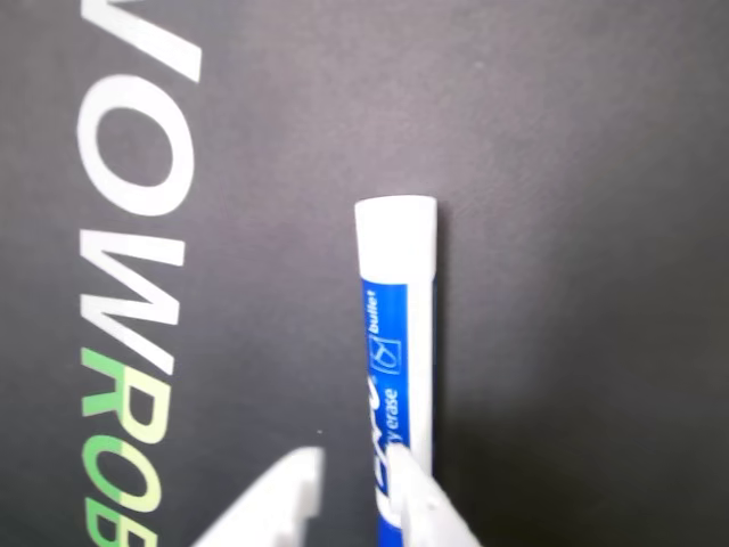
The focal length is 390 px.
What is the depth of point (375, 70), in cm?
9.2
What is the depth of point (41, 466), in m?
0.18
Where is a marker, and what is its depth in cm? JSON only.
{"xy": [395, 225], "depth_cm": 8.6}
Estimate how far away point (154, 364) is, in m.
0.14
